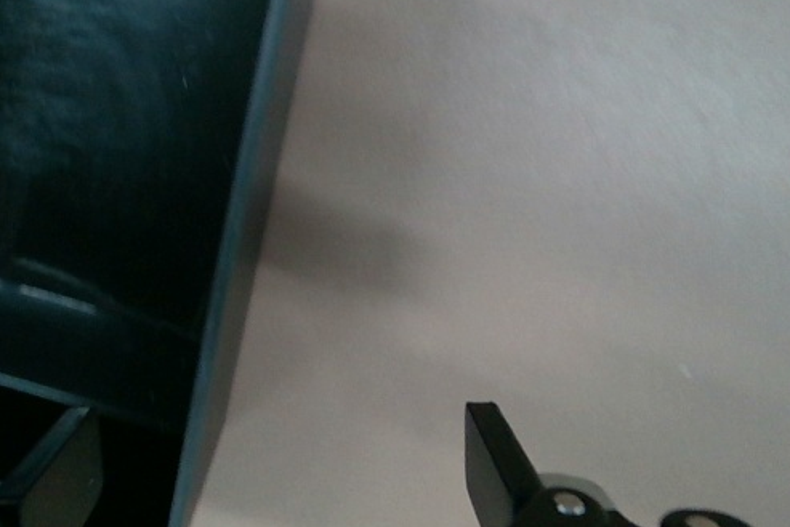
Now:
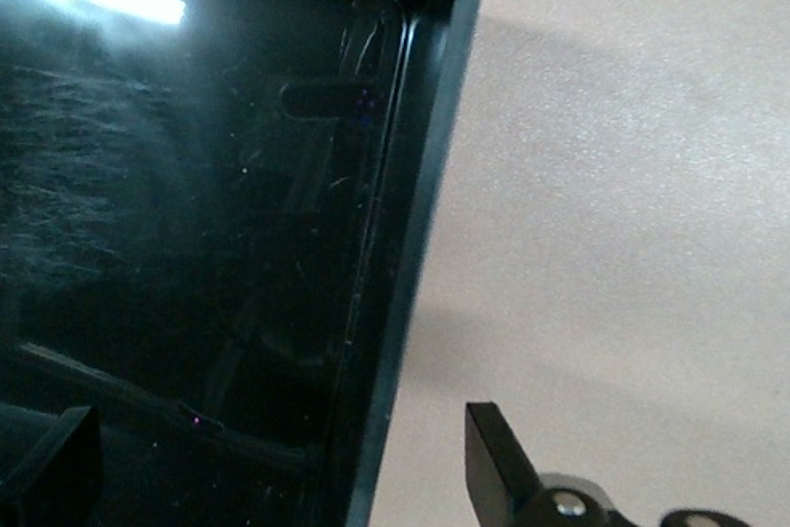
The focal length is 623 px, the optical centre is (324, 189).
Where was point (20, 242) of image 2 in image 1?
[5, 133]
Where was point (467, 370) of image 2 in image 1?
[353, 253]
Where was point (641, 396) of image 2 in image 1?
[489, 279]
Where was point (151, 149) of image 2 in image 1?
[107, 63]
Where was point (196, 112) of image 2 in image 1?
[144, 34]
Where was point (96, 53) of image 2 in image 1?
out of view
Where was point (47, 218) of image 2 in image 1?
[27, 114]
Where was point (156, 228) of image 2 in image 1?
[109, 128]
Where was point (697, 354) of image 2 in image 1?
[533, 247]
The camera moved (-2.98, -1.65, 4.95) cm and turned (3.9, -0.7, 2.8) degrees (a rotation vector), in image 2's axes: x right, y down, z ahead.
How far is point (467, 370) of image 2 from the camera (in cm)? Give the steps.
In image 1: (353, 253)
Lens distortion: small
Without the rotation = (353, 253) rotated by (-3.9, 0.7, -2.8) degrees = (365, 295)
Shift in x = 365 − 467 = -102 px
Pixels from centre = 365 − 324 = 41 px
Depth = (focal length × move right − pixels from centre × move ahead) / shift = (623 × (-2.98) − 41 × 4.95) / (-102) = (-1856.54 − 202.95) / (-102) = -2059.49 / (-102) = 20.2 cm
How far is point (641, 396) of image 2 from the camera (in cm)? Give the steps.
In image 1: (489, 279)
Lens distortion: small
Without the rotation = (489, 279) rotated by (-3.9, 0.7, -2.8) degrees = (505, 315)
Shift in x = 505 − 641 = -136 px
Pixels from centre = 505 − 324 = 181 px
Depth = (focal length × move right − pixels from centre × move ahead) / shift = (623 × (-2.98) − 181 × 4.95) / (-136) = (-1856.54 − 895.95) / (-136) = -2752.49 / (-136) = 20.2 cm
